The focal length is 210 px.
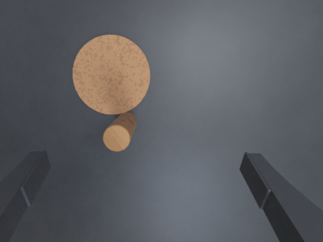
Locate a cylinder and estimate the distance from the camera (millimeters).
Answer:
(120, 132), 193 millimeters

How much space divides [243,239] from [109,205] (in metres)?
0.191

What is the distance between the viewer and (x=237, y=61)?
263 mm

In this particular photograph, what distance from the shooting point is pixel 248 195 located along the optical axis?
0.972 ft

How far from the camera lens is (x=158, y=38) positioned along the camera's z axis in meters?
0.254

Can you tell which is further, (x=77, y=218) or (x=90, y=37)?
(x=77, y=218)

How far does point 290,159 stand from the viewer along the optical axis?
0.289m

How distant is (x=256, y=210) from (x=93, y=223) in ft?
0.742

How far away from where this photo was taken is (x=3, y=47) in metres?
0.248

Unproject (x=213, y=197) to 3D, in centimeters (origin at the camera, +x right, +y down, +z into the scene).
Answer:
(6.8, 10.3, 29.5)

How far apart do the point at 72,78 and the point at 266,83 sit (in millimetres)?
235

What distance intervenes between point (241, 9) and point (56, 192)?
32.9 centimetres

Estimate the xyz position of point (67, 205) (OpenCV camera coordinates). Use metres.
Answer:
(-0.133, 0.119, 0.291)

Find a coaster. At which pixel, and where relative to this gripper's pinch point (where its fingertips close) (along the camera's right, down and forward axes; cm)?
(111, 74), offset (-5.2, -7.7, 14.1)

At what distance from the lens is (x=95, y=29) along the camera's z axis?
0.249 meters

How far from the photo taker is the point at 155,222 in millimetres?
300

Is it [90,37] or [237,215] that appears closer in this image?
[90,37]

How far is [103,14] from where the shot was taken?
246 mm
